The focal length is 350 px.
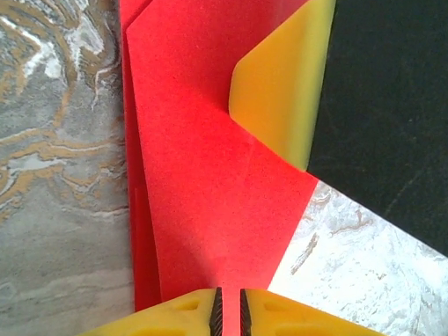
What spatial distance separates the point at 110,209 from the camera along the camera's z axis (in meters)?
0.088

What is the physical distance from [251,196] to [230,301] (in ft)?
0.122

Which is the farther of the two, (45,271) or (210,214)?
(210,214)

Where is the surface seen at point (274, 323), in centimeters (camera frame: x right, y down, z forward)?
(1.0, 3.2, 7.0)

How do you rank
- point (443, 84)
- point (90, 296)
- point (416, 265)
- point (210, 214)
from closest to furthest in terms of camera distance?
point (443, 84)
point (90, 296)
point (210, 214)
point (416, 265)

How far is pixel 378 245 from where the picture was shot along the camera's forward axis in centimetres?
20.5

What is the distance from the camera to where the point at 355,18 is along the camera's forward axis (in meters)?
0.066

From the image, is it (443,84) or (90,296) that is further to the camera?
(90,296)

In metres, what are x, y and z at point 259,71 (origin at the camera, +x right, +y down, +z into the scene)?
(0.009, -0.023, 0.085)

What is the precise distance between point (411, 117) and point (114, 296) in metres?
0.080

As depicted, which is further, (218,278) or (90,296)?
(218,278)

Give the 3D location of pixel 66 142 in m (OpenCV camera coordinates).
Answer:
(-0.037, -0.006, 0.080)

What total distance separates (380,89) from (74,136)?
67 millimetres

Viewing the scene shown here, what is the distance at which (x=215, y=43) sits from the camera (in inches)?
4.20

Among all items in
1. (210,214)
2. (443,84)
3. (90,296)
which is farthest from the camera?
(210,214)

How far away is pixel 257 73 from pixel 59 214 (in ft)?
0.190

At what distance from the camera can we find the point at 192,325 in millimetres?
69

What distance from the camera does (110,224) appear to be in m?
0.088

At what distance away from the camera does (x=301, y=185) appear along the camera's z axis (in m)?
0.140

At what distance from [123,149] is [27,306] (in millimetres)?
42

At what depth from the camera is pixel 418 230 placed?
62 millimetres

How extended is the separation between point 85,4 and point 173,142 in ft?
0.132

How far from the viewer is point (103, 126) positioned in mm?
86
